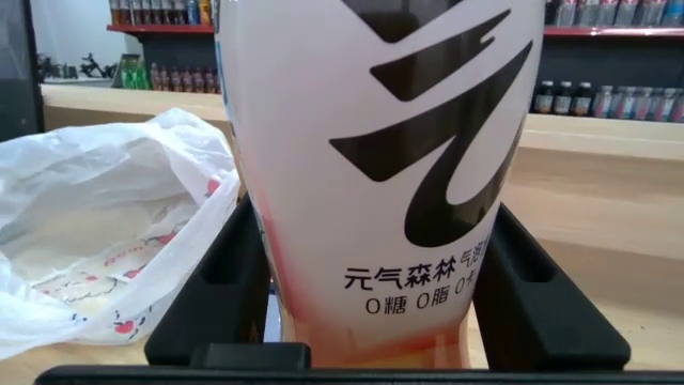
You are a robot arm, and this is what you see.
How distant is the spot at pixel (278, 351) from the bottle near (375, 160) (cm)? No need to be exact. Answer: 4 centimeters
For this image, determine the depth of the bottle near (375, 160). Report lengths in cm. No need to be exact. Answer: 6 centimeters
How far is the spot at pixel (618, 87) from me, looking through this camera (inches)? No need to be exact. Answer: 63 inches
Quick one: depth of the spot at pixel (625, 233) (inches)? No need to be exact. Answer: 18 inches
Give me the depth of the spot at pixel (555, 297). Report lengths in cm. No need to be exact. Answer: 7 centimeters
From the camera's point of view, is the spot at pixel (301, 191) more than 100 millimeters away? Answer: No
